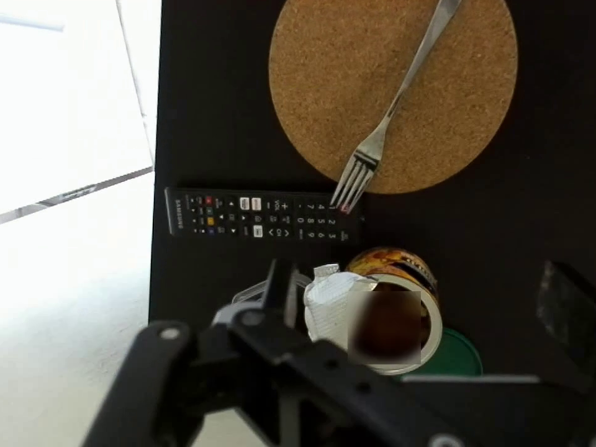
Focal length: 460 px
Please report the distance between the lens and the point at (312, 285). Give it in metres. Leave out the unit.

0.349

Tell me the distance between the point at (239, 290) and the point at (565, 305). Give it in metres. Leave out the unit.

0.321

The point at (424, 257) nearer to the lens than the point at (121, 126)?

yes

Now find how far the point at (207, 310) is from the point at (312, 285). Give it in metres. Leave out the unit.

0.139

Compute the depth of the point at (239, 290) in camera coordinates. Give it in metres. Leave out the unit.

0.426

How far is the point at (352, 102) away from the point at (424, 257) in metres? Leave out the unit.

0.141

